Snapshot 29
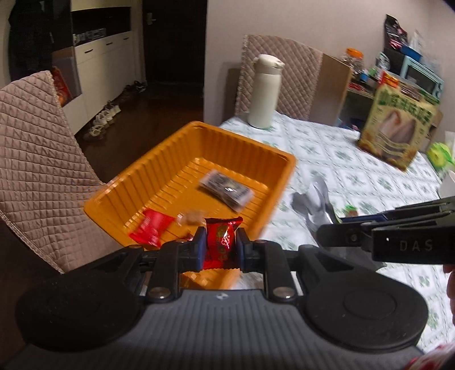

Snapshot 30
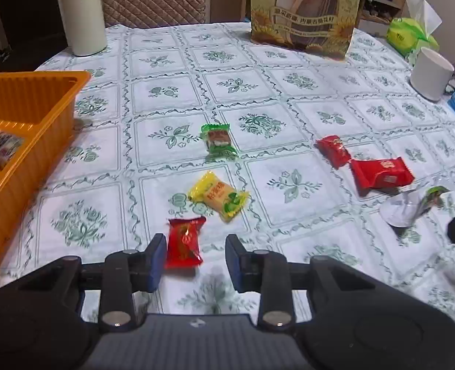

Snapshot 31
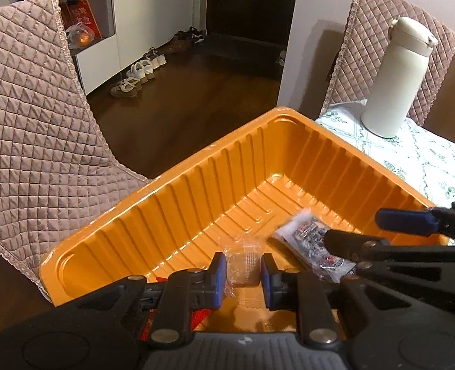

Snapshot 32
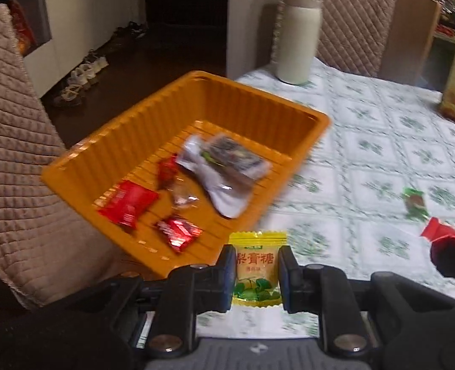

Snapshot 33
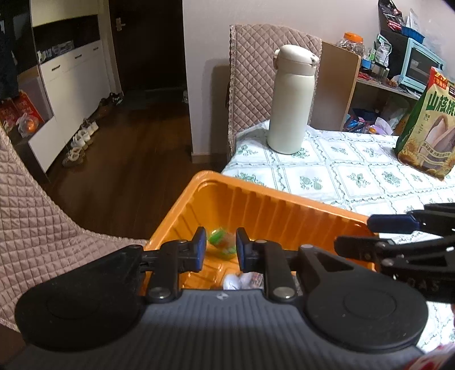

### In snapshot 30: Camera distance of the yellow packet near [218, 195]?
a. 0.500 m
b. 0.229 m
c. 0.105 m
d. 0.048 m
b.

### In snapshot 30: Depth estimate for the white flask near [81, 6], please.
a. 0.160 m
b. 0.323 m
b.

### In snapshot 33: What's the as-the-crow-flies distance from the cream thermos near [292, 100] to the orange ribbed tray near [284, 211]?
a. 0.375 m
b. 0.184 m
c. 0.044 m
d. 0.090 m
b.

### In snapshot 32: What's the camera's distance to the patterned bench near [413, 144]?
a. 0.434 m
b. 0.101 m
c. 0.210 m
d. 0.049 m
a.

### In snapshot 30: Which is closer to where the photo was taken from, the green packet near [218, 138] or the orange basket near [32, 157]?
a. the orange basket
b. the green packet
a.

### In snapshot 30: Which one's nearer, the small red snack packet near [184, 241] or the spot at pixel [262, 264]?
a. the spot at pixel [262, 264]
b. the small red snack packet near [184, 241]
a.

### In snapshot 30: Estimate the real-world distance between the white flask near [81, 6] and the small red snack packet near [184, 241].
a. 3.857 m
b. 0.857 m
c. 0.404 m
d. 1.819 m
c.

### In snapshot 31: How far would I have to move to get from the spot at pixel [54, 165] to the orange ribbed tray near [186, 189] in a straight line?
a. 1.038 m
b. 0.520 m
b.

